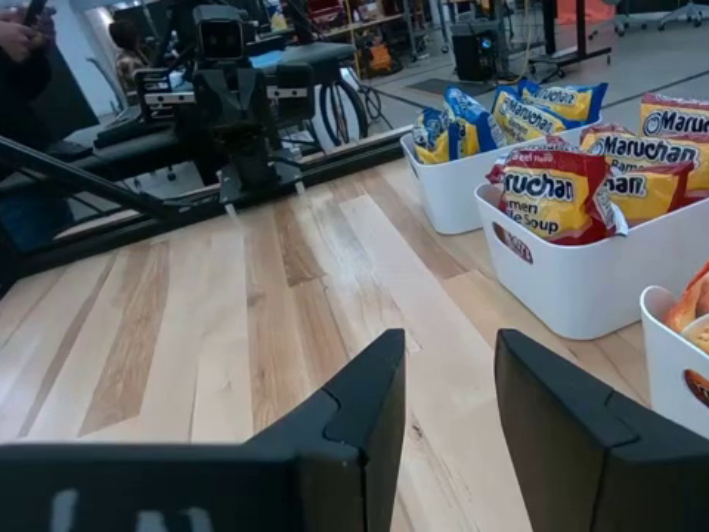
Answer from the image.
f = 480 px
Distance of the spot at (331, 67) from the lens?
A. 4003 millimeters
B. 570 millimeters
C. 1091 millimeters
D. 2090 millimeters
C
The spot at (576, 186) and the spot at (420, 39): which one is nearer to the camera?
A. the spot at (420, 39)
B. the spot at (576, 186)
B
Compare the depth of the spot at (310, 268) and the spot at (597, 30); which is closer to the camera?
A. the spot at (597, 30)
B. the spot at (310, 268)
B
distance the spot at (331, 67) and the spot at (420, 39)
A. 2326 millimeters
B. 4201 millimeters
B
Please report the distance between the lens and the spot at (349, 355).
A. 374 millimeters
B. 1373 millimeters
C. 717 millimeters
D. 195 millimeters
A
